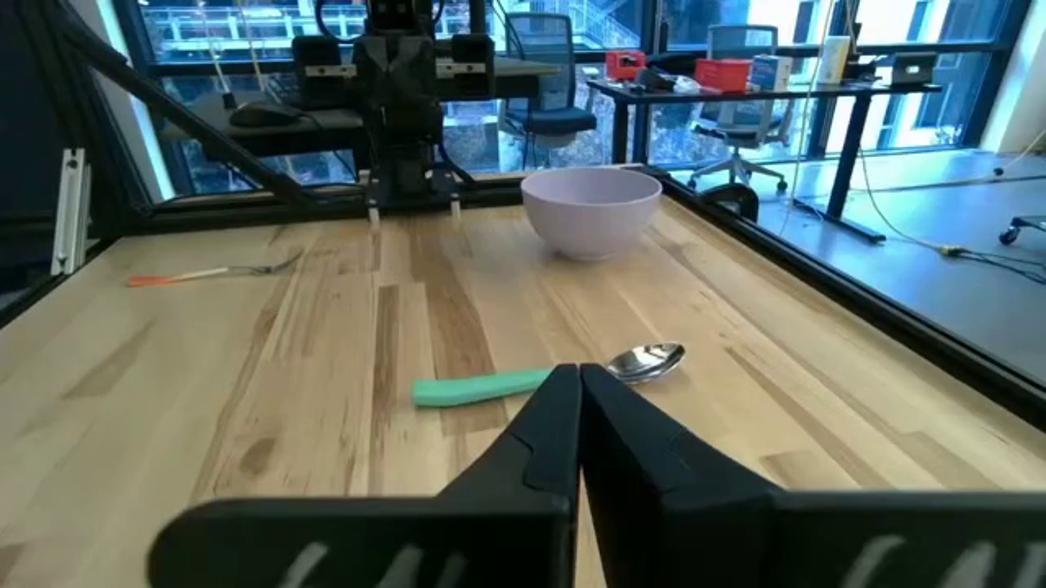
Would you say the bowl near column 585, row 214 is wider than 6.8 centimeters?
yes
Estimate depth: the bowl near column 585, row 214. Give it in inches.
Close to 20.4 inches.
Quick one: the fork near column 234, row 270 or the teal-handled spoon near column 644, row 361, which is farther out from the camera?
The fork is the farther one.
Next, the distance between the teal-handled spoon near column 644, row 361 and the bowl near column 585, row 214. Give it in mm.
roughly 189 millimeters
